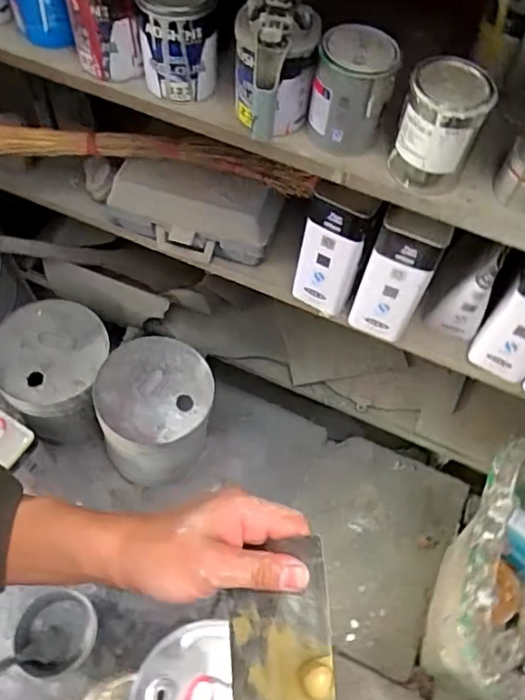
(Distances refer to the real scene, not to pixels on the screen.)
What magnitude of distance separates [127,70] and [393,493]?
1.179 meters

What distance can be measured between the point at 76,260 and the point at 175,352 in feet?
1.087

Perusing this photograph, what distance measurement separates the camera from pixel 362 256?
89.5 centimetres

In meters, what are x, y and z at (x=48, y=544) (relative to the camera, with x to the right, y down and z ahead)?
(-0.130, 0.118, 0.345)

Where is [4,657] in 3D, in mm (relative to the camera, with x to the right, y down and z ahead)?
(-552, 657, 1230)

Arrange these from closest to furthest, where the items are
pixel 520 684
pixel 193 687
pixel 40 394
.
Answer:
pixel 520 684, pixel 193 687, pixel 40 394

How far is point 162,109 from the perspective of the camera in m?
0.771

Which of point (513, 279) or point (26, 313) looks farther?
point (26, 313)

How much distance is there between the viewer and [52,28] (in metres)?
0.767

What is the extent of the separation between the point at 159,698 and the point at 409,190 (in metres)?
0.896

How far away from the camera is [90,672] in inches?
48.58

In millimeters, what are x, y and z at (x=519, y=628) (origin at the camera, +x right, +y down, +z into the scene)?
(475, 514, 1029)

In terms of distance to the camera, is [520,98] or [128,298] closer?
[520,98]

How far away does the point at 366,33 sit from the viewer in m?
0.655

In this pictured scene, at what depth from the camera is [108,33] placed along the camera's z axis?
704 millimetres

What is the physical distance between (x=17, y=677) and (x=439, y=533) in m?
0.990

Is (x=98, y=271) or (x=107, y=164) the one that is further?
(x=98, y=271)

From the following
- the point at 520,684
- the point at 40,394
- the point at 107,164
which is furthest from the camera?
the point at 40,394

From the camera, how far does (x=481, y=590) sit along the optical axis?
0.825m

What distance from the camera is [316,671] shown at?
30.9cm

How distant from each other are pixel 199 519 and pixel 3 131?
2.901 ft

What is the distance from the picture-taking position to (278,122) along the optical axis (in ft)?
2.524

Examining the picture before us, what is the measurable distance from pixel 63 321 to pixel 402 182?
2.907ft
